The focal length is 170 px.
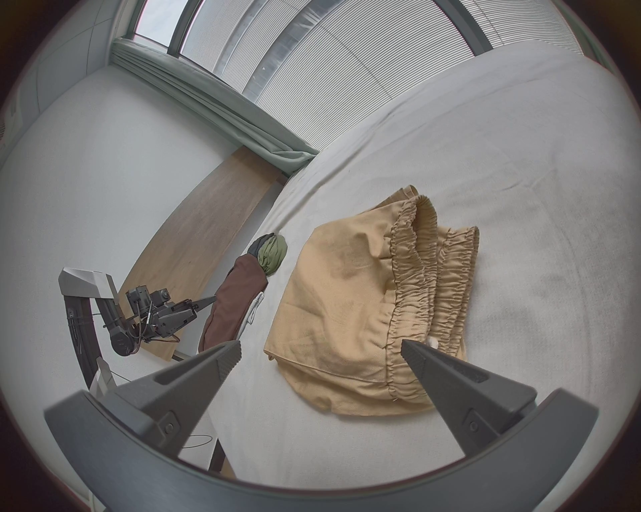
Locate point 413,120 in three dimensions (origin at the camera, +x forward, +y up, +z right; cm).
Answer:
(35.5, 36.9, 25.3)

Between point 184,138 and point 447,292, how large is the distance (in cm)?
158.7

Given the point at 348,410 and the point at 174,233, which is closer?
the point at 348,410

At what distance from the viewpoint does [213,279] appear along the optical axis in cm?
86.1

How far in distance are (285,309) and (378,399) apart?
0.165 m

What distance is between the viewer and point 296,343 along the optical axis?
0.177 metres

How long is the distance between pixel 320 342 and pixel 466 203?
0.695 ft

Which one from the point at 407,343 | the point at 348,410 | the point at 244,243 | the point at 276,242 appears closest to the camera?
the point at 407,343

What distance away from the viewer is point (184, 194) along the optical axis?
0.850 metres

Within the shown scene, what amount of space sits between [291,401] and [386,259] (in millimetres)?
213

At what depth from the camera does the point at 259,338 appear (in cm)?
32.9

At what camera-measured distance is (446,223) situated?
161 mm

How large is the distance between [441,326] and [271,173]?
144.2 centimetres

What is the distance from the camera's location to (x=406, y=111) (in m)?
0.428

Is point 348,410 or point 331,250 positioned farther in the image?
point 331,250

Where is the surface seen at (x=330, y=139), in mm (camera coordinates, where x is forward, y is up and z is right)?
(1069, 825, 75)

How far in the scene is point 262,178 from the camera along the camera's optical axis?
120.8 cm

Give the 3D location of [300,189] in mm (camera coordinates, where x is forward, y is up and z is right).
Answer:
(790, 321, -93)

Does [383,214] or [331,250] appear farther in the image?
[331,250]

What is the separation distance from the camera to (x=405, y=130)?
355 mm

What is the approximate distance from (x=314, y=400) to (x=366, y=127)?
3.026 feet

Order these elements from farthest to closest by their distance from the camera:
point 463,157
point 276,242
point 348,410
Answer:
point 276,242
point 463,157
point 348,410

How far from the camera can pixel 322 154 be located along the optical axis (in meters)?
0.995
